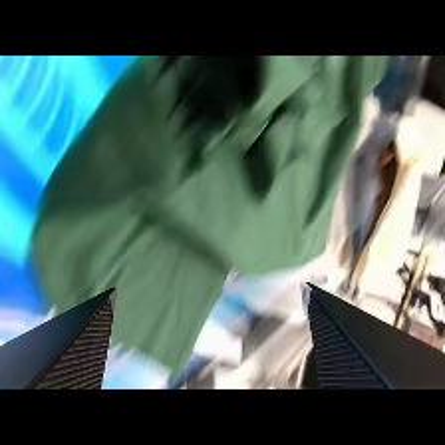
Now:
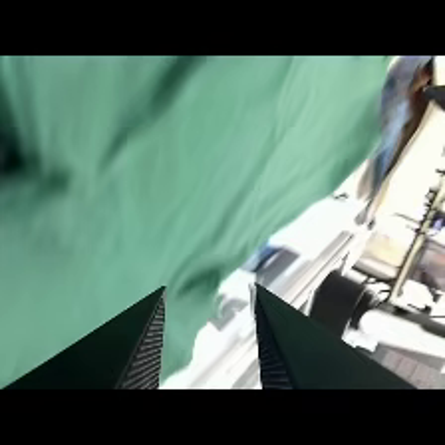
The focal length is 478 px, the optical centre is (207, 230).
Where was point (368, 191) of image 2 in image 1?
[349, 261]
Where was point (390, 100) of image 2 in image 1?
[361, 174]
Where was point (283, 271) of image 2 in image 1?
[275, 331]
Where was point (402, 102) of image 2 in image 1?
[371, 176]
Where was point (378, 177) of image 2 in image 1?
[357, 247]
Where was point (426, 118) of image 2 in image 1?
[394, 190]
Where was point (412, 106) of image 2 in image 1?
[381, 180]
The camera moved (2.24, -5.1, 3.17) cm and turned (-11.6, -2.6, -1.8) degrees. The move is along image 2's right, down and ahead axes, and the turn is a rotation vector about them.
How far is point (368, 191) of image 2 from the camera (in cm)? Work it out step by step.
In image 1: (349, 261)
Lens distortion: small
With the camera's turn undone = (349, 261) rotated by (11.6, 2.6, 1.8) degrees = (374, 168)
Parallax in y = 168 - 191 = -23 px
Pixels from centre = 168 - 230 = -62 px
Depth = (focal length × move down - pixels from centre × move ahead) / parallax = (478 × (-5.1) - (-62) × 3.17) / (-23) = (-2437.8 - (-196.54)) / (-23) = -2241.26 / (-23) = 97.4 cm
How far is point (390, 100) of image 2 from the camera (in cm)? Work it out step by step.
In image 1: (361, 174)
Lens distortion: small
With the camera's turn undone = (361, 174) rotated by (11.6, 2.6, 1.8) degrees = (396, 76)
Parallax in y = 76 - 100 = -24 px
Pixels from centre = 76 - 230 = -154 px
Depth = (focal length × move down - pixels from centre × move ahead) / parallax = (478 × (-5.1) - (-154) × 3.17) / (-24) = (-2437.8 - (-488.18)) / (-24) = -1949.62 / (-24) = 81.2 cm
